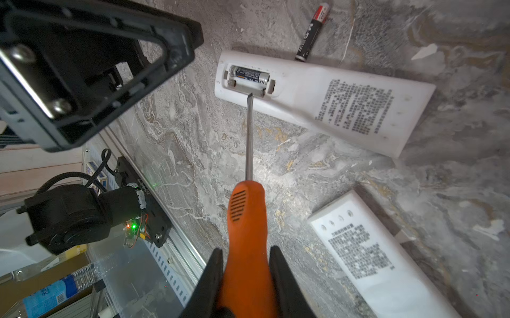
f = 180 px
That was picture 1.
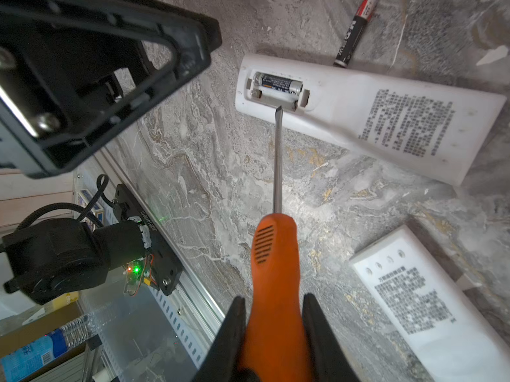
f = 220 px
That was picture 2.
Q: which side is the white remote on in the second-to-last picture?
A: right
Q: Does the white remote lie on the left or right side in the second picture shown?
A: right
